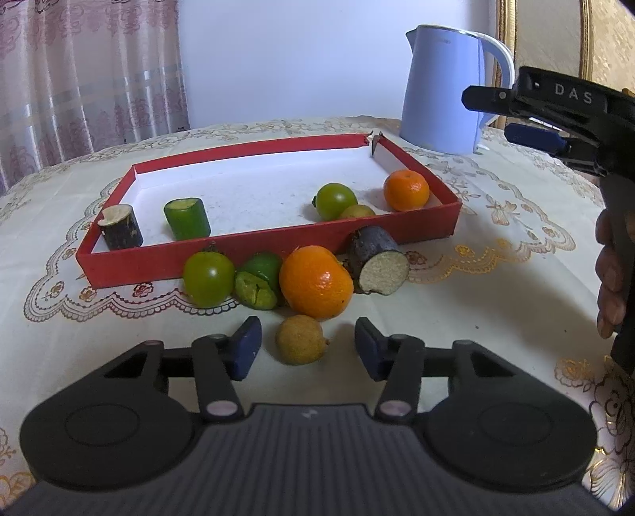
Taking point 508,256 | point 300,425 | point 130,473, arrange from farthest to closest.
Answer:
point 508,256, point 300,425, point 130,473

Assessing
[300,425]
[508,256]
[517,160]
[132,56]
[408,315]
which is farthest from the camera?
[132,56]

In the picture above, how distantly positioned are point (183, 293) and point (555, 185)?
0.582m

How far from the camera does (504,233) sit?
0.842 ft

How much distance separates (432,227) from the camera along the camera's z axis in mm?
232

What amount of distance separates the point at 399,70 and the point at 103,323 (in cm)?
110.9

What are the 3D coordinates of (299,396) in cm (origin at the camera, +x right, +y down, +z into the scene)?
(-0.5, 7.3, 13.6)

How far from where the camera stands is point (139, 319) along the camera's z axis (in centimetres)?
17.0

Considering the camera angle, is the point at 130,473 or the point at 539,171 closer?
the point at 130,473

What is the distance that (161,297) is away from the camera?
0.187 m

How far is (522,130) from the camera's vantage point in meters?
0.190

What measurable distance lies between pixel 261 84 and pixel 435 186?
1014 millimetres

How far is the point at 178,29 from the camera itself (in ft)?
2.975

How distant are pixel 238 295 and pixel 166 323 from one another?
52 mm

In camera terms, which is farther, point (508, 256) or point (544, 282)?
point (508, 256)

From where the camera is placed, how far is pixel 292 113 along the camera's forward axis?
107.8 cm

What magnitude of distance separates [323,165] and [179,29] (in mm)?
1156

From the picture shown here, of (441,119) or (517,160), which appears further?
(517,160)

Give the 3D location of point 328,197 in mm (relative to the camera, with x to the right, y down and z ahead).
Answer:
(15, -45, 241)

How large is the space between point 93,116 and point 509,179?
1.125m

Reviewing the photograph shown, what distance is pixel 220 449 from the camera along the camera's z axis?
4.6cm

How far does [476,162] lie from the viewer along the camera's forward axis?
42.7cm

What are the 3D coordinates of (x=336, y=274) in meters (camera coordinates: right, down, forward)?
(0.014, 0.012, 0.160)
